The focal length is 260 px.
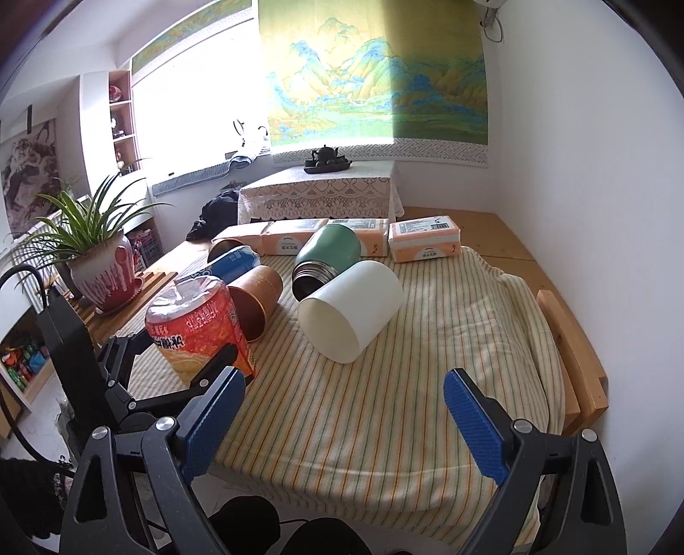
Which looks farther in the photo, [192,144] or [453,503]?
[192,144]

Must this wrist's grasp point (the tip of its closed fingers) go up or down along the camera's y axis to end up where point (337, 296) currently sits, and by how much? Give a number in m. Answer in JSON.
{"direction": "up", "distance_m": 0.035}

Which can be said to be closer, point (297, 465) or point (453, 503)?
point (453, 503)

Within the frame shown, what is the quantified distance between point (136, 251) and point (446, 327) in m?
2.814

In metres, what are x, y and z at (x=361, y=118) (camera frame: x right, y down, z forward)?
(0.114, -1.132, 1.410)

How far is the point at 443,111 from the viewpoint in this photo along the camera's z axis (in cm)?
126.4

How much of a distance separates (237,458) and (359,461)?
10.0 cm

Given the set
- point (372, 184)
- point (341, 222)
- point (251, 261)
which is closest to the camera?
point (251, 261)

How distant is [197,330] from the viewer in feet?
0.586

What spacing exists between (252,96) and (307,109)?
887 mm

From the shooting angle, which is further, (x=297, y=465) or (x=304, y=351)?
(x=304, y=351)

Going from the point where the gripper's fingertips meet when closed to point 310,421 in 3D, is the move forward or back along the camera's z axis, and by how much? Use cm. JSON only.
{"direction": "forward", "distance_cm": 7.8}

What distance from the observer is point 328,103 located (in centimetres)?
137.5

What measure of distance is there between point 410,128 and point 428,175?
341 mm

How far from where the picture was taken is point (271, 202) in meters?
1.139

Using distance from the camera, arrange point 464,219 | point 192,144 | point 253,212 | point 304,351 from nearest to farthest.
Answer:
point 304,351 < point 253,212 < point 464,219 < point 192,144

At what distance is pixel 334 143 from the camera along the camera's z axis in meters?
1.540

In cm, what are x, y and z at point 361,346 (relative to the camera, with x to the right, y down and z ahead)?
(1.6, 4.5, 22.9)

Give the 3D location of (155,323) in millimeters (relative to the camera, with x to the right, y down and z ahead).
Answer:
(-146, 21, 166)

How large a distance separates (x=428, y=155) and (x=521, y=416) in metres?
1.685

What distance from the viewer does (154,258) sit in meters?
2.258

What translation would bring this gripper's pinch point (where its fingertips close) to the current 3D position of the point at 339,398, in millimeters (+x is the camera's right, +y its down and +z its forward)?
(-5, 56, 97)

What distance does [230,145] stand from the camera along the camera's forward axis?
2181 millimetres

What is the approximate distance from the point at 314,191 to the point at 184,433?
1122mm

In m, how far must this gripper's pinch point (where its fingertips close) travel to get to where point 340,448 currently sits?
0.101

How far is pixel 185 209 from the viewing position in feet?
6.690

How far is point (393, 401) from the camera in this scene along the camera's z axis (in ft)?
0.707
